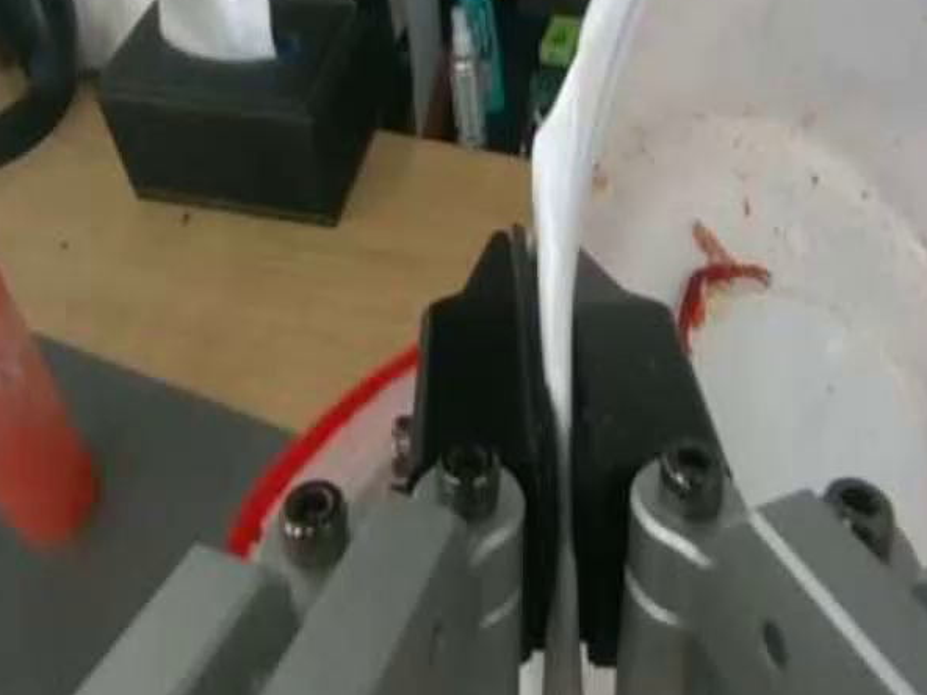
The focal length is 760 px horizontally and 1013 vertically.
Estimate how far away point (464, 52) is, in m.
0.910
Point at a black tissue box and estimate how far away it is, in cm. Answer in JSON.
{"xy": [265, 138], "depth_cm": 60.9}
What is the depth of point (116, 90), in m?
0.628
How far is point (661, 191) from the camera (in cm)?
18.7
